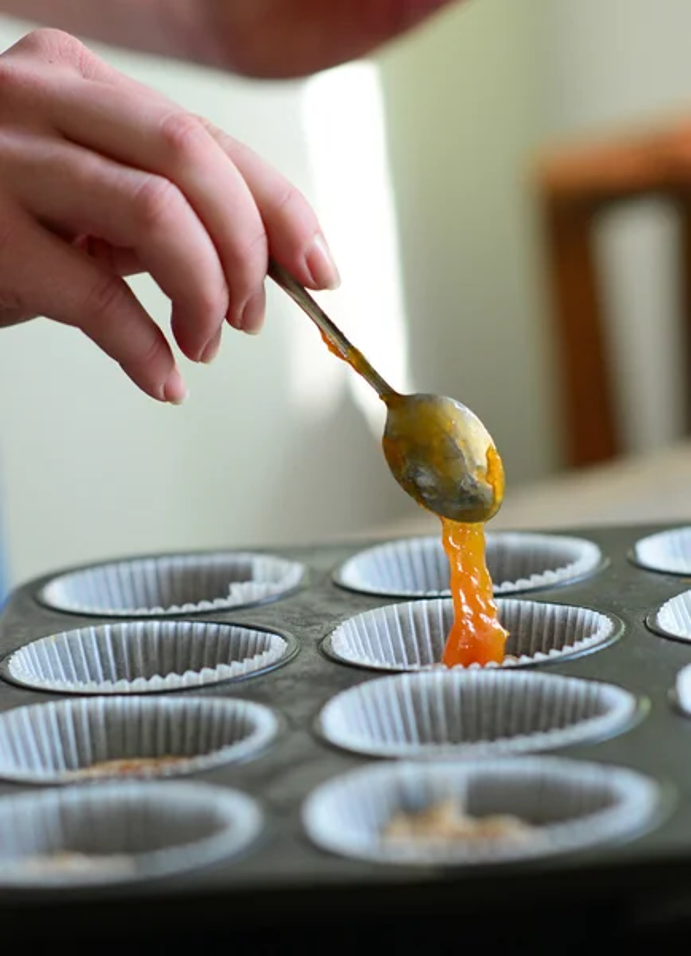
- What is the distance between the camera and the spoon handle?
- 22.5 in
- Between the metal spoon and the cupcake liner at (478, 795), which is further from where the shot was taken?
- The metal spoon
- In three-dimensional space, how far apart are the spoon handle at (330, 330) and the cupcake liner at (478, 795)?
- 5.2 in
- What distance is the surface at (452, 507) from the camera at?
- 23.4 in
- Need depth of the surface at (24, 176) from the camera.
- 21.4 in
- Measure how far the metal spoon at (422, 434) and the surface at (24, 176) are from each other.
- 4.6 in
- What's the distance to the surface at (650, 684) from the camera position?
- 20.9 in
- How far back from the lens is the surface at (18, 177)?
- 21.4 in
